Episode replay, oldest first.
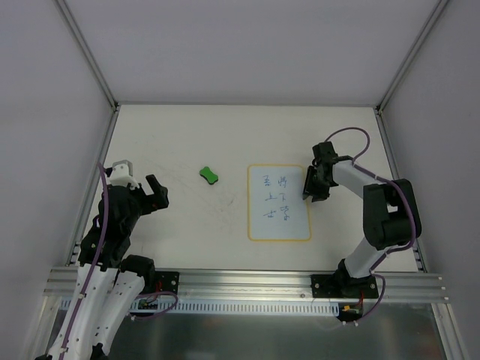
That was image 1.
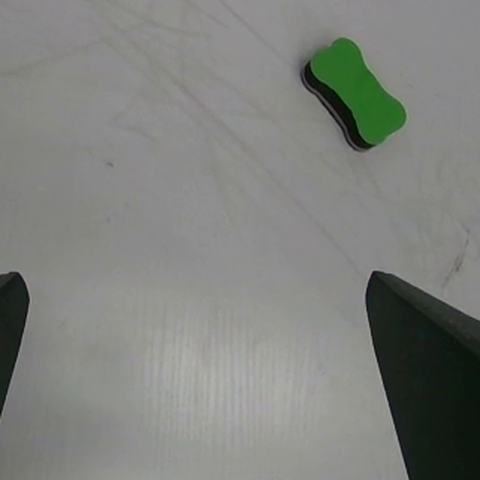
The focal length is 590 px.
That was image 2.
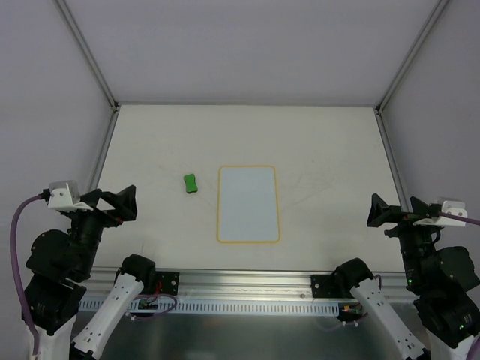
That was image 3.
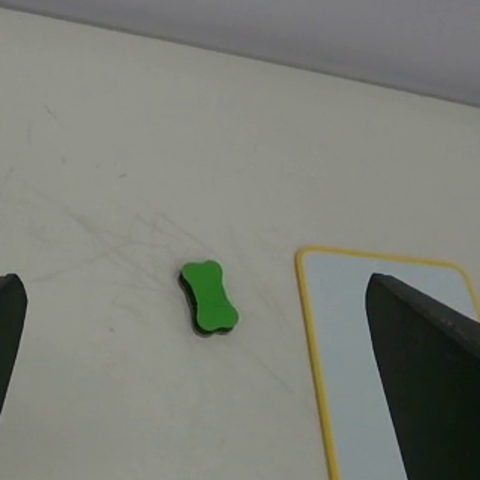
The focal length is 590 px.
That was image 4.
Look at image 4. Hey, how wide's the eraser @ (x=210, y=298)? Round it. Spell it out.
Four centimetres
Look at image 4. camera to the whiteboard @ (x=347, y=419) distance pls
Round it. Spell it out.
Fifty-two centimetres
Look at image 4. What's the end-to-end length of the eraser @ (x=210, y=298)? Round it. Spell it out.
Seven centimetres
